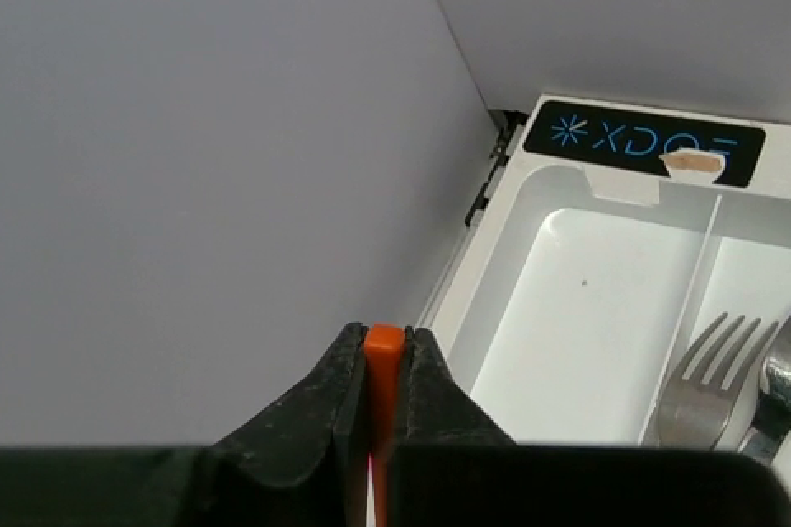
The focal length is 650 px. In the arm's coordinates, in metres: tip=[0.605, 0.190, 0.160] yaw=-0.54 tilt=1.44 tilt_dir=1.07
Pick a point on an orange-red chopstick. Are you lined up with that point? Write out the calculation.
Orange-red chopstick: pixel (383, 349)
Where the gripper would land, going straight down: (519, 479)
Error right in the picture ≈ 0.007 m (measured in the arm's xy plane; from this camera angle, the point appears left of the landing spot)
Error up in the picture ≈ -0.012 m (measured in the arm's xy plane; from this camera angle, the point appears above the landing spot)
Picture right, in the arm's axes = (cos(yaw), sin(yaw)) = (cos(-0.54), sin(-0.54)) = (0.858, -0.514)
Picture up, in the arm's axes = (-sin(yaw), cos(yaw)) = (0.514, 0.858)
Move = error right × picture right + error up × picture up = 0.007 × (0.858, -0.514) + (-0.012) × (0.514, 0.858) = (0.000, -0.014) m
Target = tip + move = (0.605, 0.190) + (0.000, -0.014) = (0.605, 0.176) m
Length of the move = √(0.000² + (-0.014)²) = 0.014 m
Lined up (within 0.02 m)? 0.014 < 0.02, so yes
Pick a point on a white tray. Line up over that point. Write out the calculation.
White tray: pixel (559, 221)
Where the gripper would land, going straight down: (519, 479)
Error right in the picture ≈ 0.029 m
Error up in the picture ≈ 0.117 m
Picture right, in the arm's axes = (cos(yaw), sin(yaw)) = (cos(-0.54), sin(-0.54)) = (0.858, -0.514)
Picture up, in the arm's axes = (-sin(yaw), cos(yaw)) = (0.514, 0.858)
Move = error right × picture right + error up × picture up = 0.029 × (0.858, -0.514) + 0.117 × (0.514, 0.858) = (0.085, 0.085) m
Target = tip + move = (0.605, 0.190) + (0.085, 0.085) = (0.690, 0.275) m
Length of the move = √(0.085² + 0.085²) = 0.120 m
Lined up already (within 0.02 m)? 0.120 ≥ 0.02, so no
